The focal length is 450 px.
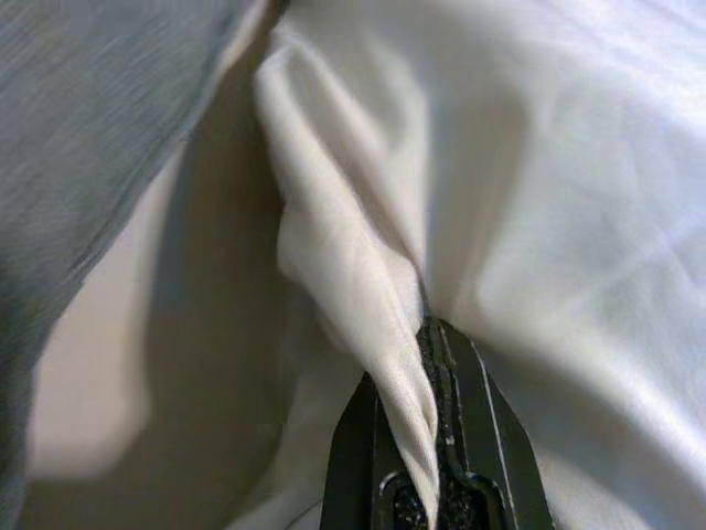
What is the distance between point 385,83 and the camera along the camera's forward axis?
0.387 feet

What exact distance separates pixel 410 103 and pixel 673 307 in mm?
74

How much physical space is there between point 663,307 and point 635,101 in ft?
0.157

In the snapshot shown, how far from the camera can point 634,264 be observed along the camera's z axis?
93 mm

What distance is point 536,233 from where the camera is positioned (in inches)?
3.81

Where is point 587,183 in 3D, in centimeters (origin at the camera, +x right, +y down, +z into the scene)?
(4.9, -1.8, 9.7)

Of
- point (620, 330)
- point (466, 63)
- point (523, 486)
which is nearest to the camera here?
point (523, 486)

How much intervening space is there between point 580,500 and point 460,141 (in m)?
0.078

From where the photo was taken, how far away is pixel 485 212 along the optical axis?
3.99 inches

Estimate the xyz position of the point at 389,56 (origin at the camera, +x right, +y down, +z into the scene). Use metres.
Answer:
(0.008, -0.055, 0.120)

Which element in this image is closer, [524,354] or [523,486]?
[523,486]

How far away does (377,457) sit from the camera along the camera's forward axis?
0.226 ft

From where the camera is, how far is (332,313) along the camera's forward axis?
0.088 meters

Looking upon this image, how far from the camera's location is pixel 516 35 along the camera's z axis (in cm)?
10.8

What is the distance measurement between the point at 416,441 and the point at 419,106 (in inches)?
3.15

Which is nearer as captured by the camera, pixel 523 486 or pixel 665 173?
pixel 523 486

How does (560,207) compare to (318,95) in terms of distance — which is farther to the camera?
(318,95)

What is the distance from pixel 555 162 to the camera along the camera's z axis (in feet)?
0.324

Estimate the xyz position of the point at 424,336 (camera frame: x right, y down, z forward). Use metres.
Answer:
(0.013, 0.014, 0.089)

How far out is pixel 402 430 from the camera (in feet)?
0.230

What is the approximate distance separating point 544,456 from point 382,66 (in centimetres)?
9.9

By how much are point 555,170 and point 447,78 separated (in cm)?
3.5

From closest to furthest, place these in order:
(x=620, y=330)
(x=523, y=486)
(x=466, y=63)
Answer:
(x=523, y=486) → (x=620, y=330) → (x=466, y=63)
